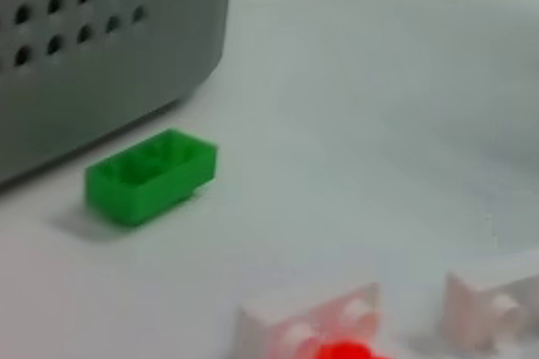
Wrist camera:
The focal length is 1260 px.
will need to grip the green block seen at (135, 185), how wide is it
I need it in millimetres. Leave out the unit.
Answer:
18
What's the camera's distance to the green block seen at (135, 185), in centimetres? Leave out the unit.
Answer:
31
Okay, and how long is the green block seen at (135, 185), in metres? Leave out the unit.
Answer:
0.03
